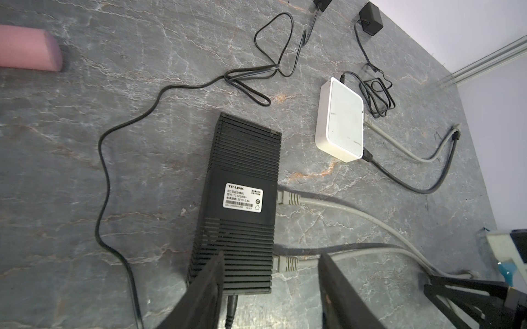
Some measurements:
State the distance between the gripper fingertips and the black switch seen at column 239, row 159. About 97 millimeters.
